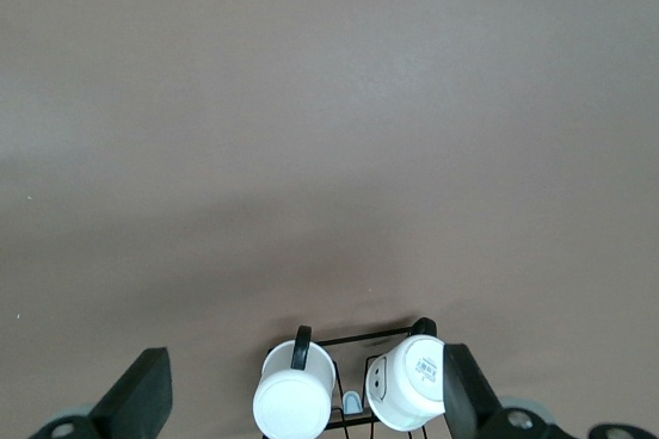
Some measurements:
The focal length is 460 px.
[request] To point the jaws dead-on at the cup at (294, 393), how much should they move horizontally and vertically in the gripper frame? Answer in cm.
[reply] left 3.5 cm, then down 21.1 cm
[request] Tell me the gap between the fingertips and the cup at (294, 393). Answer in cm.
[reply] 39.0 cm
